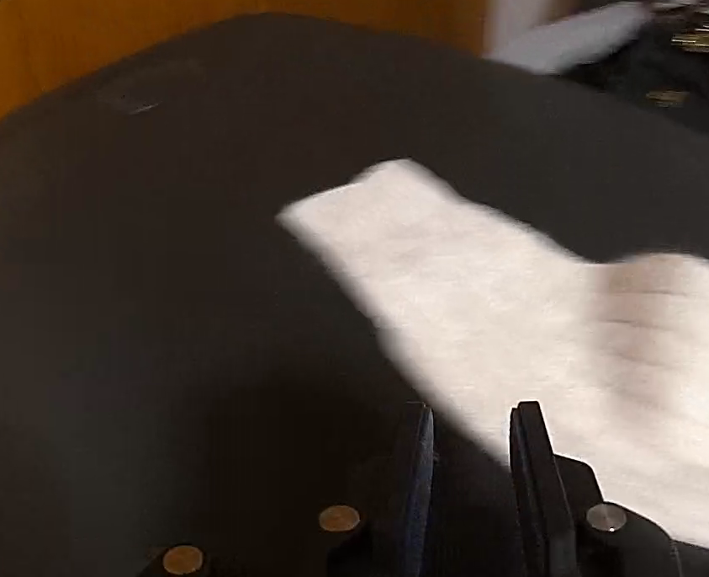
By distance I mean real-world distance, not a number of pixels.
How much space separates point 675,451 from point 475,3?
1.331 metres

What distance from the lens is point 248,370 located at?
0.713 feet

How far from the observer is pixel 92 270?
0.936ft

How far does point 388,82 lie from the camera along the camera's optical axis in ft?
1.459

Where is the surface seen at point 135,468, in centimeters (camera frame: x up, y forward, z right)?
(-7.0, 18.6, -9.1)

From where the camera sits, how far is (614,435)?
16.4cm

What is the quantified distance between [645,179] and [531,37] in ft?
1.178

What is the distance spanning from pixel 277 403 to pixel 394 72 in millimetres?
365

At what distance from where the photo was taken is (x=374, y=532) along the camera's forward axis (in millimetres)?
77

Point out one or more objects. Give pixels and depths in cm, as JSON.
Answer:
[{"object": "dark counter", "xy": [154, 263], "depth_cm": 28.2}]

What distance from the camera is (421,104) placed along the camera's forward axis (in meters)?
0.401

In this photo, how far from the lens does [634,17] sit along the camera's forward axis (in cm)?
65.1

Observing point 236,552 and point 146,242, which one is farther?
point 146,242

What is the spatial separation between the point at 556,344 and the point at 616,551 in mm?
145

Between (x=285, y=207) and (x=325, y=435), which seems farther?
(x=285, y=207)

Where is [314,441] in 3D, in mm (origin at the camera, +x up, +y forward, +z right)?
(-57, 189, -17)

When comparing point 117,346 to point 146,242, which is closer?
point 117,346

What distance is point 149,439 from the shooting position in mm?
195
